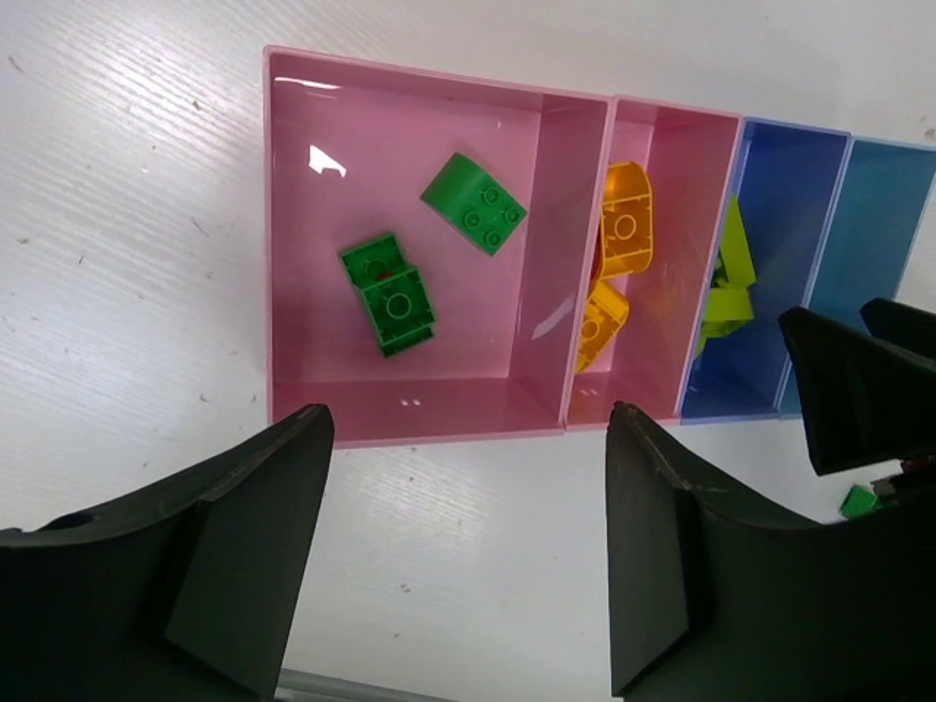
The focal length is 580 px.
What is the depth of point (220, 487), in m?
0.09
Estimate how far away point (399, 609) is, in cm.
40.1
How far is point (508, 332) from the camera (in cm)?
35.6
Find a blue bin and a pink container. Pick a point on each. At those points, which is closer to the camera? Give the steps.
Blue bin: at (791, 164), depth: about 33.7 cm
Pink container: at (361, 132), depth: about 29.1 cm
Comparison: 29.1 < 33.7
Closer: pink container
